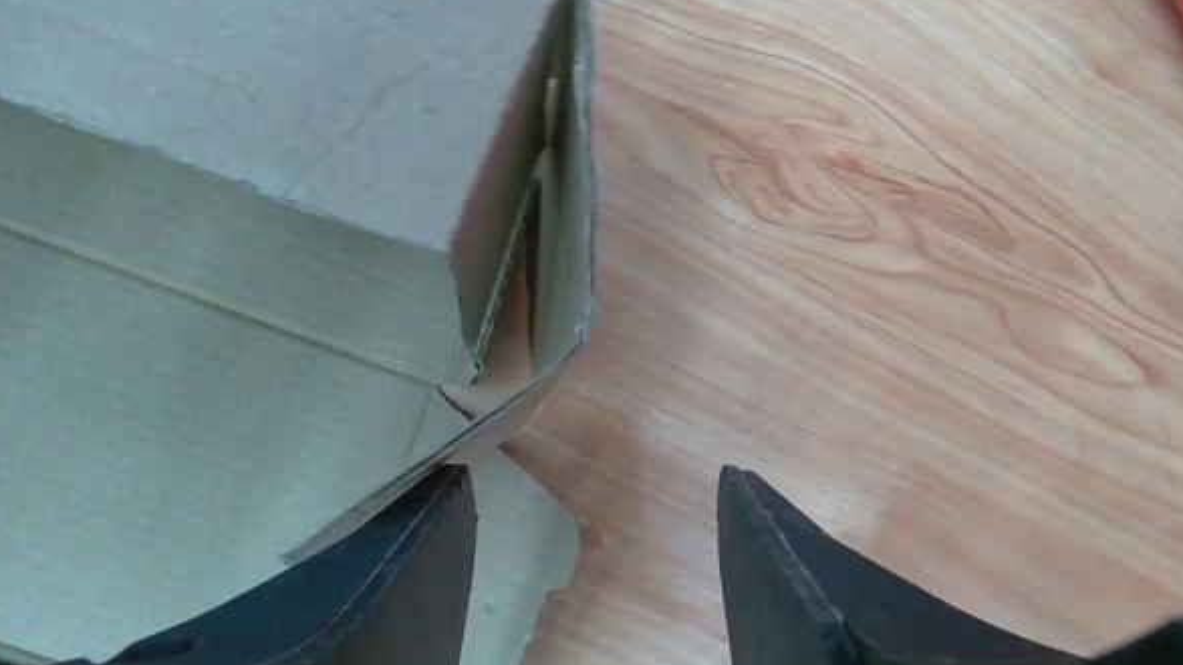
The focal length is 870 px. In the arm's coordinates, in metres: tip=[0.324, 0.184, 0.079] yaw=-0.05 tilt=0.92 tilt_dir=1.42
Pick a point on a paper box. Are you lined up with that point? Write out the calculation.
Paper box: at (170, 146)
Going straight down, the gripper lands at: (545, 470)
Error right in the picture: about -0.051 m
Error up in the picture: about 0.047 m
Picture right, in the arm's axes = (cos(yaw), sin(yaw)) = (cos(-0.05), sin(-0.05)) = (0.999, -0.050)
Picture up, in the arm's axes = (-sin(yaw), cos(yaw)) = (0.050, 0.999)
Move = error right * picture right + error up * picture up = -0.051 * (0.999, -0.050) + 0.047 * (0.050, 0.999) = (-0.049, 0.050) m
Target = tip + move = (0.324, 0.184) + (-0.049, 0.050) = (0.275, 0.234) m
Distance to move = sqrt((-0.049)^2 + 0.050^2) = 0.070 m
Lined up (within 0.02 m)? 0.070 >= 0.02, so no
